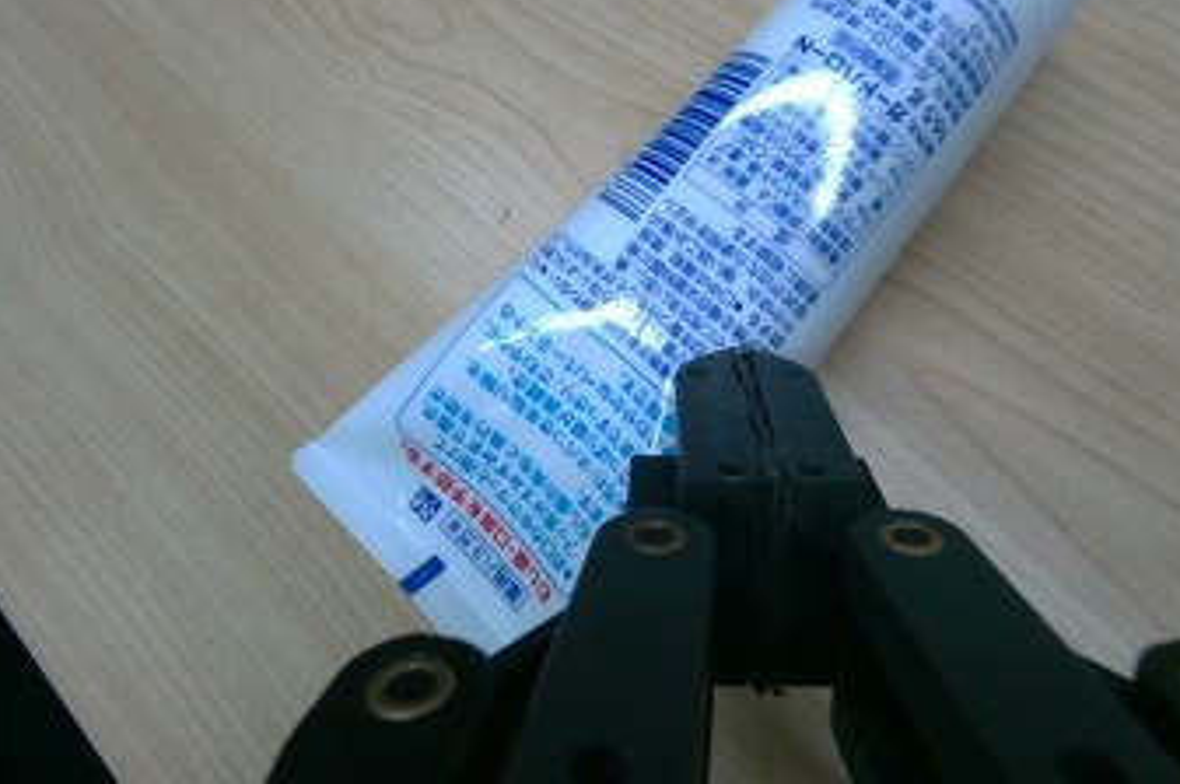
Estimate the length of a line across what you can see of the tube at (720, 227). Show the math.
Physical size ~ 4.1 cm
Opposite edges: (644, 147), (829, 342)
Size in the image = sqrt((829 - 644)**2 + (342 - 147)**2) = 269 px
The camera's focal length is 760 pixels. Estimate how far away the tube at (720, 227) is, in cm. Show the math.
Depth = focal length * physical size / size in the image = 760 * 4.1 / 269 = 11.6 cm
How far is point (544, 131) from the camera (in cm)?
15.4
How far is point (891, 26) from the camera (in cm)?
10.9
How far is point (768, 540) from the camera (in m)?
0.076
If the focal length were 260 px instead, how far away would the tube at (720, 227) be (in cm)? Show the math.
Depth = focal length * physical size / size in the image = 260 * 4.1 / 269 = 4.0 cm
